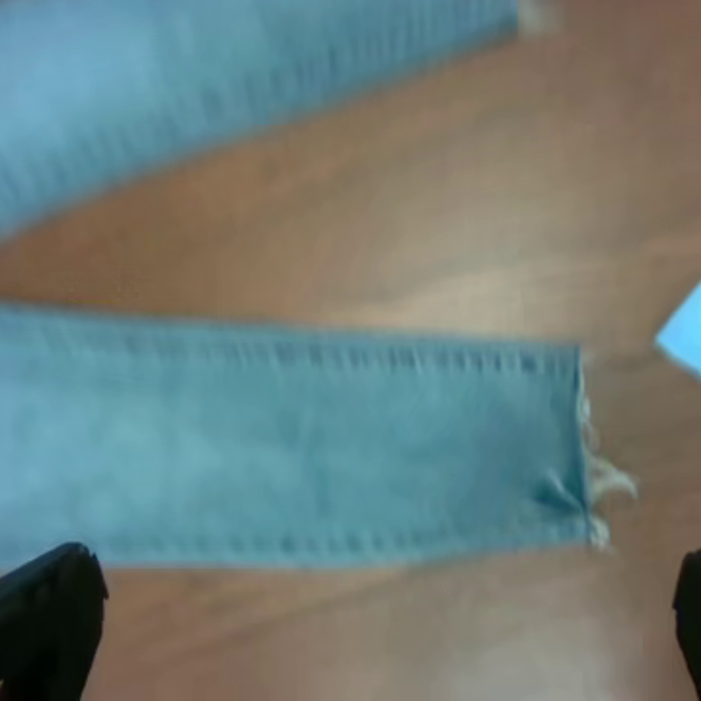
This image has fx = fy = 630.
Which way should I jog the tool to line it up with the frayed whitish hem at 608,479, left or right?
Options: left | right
right

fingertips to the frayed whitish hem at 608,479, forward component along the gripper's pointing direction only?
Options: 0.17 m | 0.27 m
0.27 m

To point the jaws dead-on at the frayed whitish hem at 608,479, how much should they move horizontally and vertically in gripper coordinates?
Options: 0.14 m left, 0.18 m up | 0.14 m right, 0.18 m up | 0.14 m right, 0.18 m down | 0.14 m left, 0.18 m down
0.14 m right, 0.18 m down

